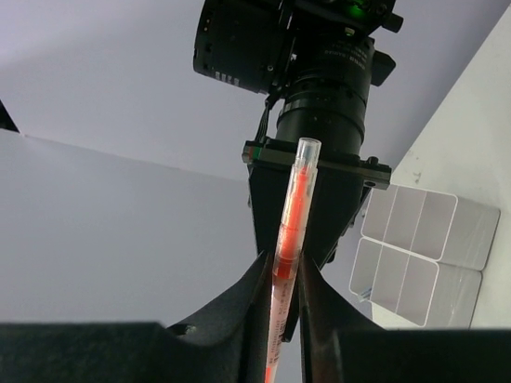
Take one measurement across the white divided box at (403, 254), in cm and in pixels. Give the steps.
Physical size ≈ 19.4 cm
Edge pixels: (359, 242), (480, 275)
Size in pixels = √((480 - 359)² + (275 - 242)²) = 125 px
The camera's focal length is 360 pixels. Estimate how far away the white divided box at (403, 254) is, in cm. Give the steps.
Distance from the camera = focal length · physical size / size in pixels = 360 · 19.4 / 125 = 55.9 cm
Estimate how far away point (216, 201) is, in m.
0.954
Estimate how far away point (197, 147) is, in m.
0.917
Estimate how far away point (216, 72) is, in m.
0.239
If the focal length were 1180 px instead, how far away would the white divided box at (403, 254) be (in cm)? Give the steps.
Distance from the camera = focal length · physical size / size in pixels = 1180 · 19.4 / 125 = 183.1 cm
